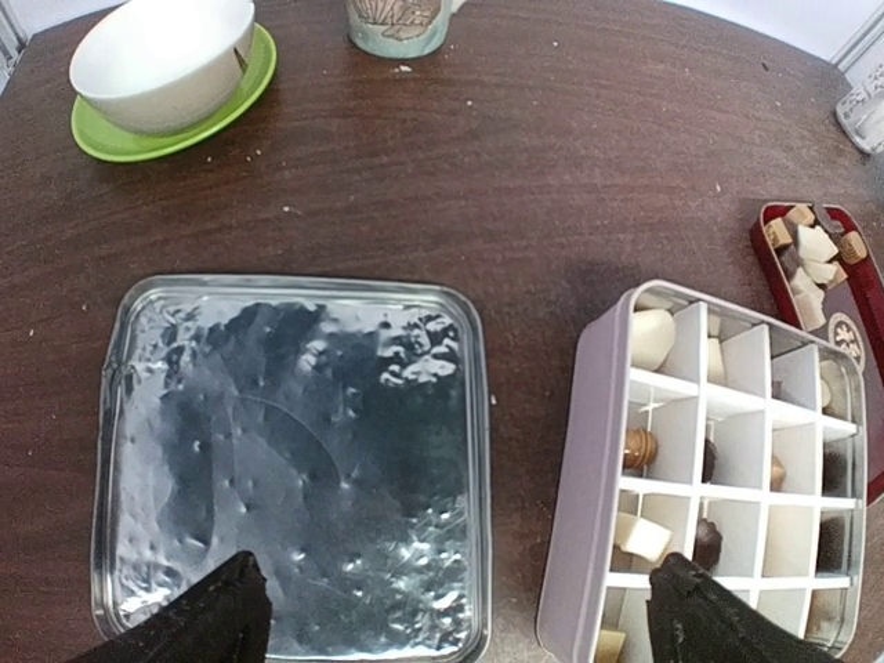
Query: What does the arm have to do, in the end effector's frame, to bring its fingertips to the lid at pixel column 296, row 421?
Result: 7.6 cm left, then 3.1 cm down, then 11.0 cm forward
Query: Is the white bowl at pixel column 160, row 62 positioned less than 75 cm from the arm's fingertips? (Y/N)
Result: Y
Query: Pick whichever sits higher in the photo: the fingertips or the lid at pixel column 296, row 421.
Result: the lid at pixel column 296, row 421
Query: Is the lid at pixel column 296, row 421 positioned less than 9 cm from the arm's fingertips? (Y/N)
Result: N
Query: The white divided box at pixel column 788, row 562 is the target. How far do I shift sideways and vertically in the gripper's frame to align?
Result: 17.9 cm right, then 9.8 cm down
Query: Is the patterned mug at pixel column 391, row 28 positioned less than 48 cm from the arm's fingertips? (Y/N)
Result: Y
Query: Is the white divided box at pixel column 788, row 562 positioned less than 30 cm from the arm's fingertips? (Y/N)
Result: Y
